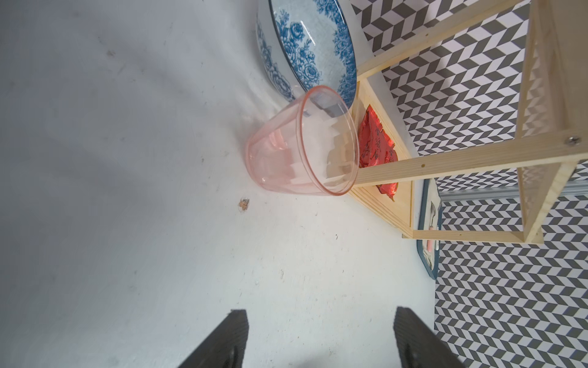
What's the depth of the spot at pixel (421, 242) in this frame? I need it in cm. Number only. 57.2
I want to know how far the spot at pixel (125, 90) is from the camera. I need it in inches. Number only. 5.0
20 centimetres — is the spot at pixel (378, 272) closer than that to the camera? Nope
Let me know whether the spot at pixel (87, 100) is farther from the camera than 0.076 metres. Yep
